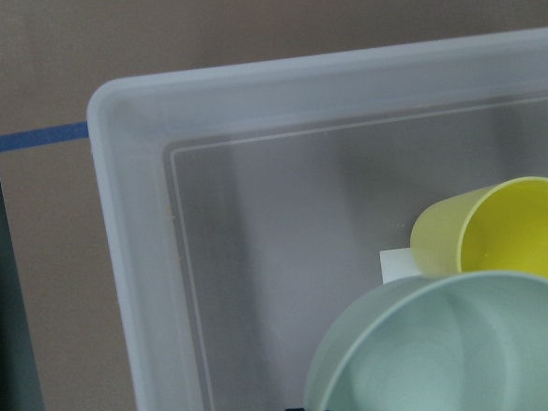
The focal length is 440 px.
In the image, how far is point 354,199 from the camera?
0.29 metres

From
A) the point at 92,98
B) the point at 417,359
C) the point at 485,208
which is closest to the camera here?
the point at 92,98

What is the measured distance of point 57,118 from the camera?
272mm

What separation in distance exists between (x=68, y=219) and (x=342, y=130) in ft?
0.60

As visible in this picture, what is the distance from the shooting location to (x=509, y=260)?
0.27m

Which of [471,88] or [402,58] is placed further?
[471,88]

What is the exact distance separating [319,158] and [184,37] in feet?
0.38

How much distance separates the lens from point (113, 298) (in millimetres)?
274

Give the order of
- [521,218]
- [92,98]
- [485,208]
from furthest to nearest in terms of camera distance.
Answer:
[485,208] > [521,218] > [92,98]

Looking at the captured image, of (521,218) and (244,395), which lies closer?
(521,218)

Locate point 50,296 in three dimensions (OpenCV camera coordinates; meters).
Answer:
(-0.138, 0.057, 0.271)

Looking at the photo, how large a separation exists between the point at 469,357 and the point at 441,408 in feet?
0.09

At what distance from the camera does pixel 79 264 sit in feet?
0.89

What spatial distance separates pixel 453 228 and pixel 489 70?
94mm

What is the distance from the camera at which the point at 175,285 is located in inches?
10.92

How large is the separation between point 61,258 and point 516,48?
0.901 ft

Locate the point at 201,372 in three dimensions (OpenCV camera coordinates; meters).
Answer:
(-0.046, 0.106, 0.279)

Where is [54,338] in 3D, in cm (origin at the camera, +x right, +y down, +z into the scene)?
(-13.5, 8.2, 27.1)

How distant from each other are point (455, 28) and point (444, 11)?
0.01 meters

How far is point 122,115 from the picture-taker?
0.20 m

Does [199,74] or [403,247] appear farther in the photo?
[403,247]

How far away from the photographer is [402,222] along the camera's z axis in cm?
28.9

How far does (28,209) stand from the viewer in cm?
27.0
